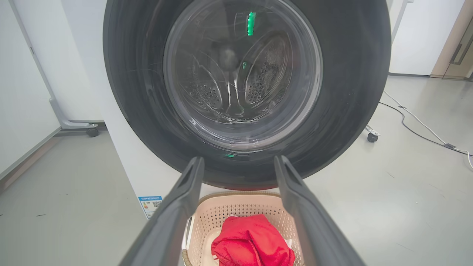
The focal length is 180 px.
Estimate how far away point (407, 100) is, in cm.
159.0
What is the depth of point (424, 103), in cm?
154.8
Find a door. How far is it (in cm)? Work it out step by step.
Pixel: (350, 73)
Edge pixels: (114, 95), (381, 95)
Apparent size = 381 - 114 = 267 px
Actual size ≈ 42.7 cm
Distance = focal length * actual size / apparent size = 180 * 42.7 / 267 = 28.8 cm
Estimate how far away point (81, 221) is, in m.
0.530
